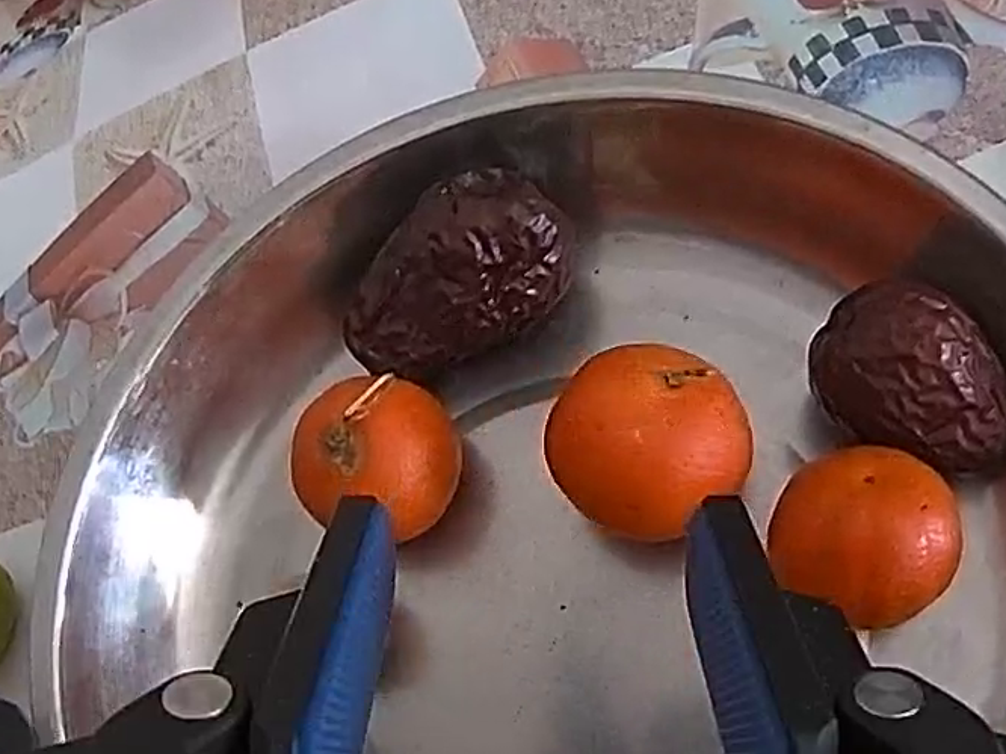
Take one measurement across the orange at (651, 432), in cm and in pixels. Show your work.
Physical span ~ 3.7 cm
Opposite edges: (568, 498), (724, 376)
Apparent span = sqrt((724 - 568)**2 + (498 - 376)**2) = 198 px
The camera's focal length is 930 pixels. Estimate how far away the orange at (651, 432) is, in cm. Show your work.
Depth = focal length * physical span / apparent span = 930 * 3.7 / 198 = 17.4 cm
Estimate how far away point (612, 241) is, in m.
0.220
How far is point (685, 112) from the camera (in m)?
0.203
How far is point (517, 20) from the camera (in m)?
0.260
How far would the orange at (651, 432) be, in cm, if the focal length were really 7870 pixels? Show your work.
Depth = focal length * physical span / apparent span = 7870 * 3.7 / 198 = 147.1 cm
